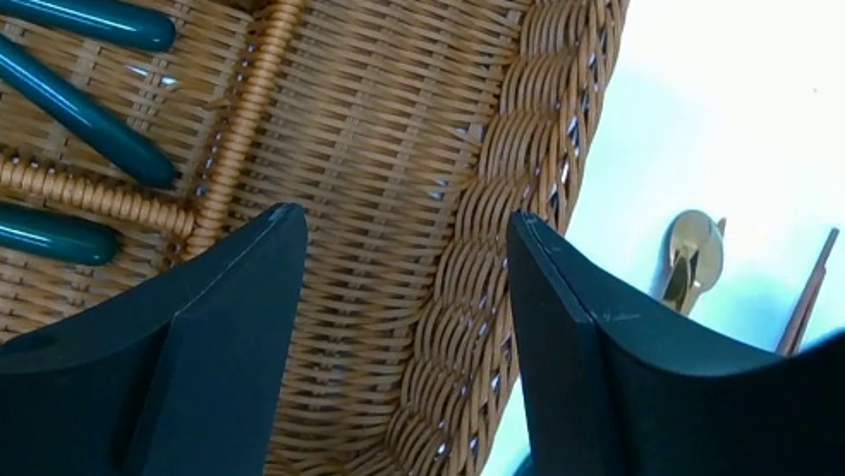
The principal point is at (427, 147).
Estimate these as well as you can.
Starting at the gripper's fingertips, how far do you go along each camera axis (x right, y down, z forward) to get to the teal handle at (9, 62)? Answer in m as x, y, z. [-0.132, -0.045, 0.072]
